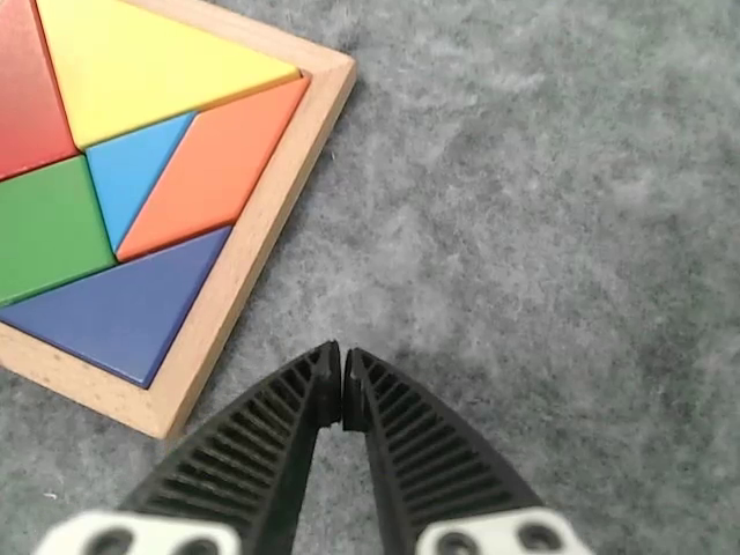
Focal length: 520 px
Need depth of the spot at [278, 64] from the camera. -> About 6.2 in.
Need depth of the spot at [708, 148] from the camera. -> About 6.2 in.
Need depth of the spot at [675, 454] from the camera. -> About 5.4 in.
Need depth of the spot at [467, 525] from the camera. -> About 2.9 in.
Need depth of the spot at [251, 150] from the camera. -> About 5.9 in.
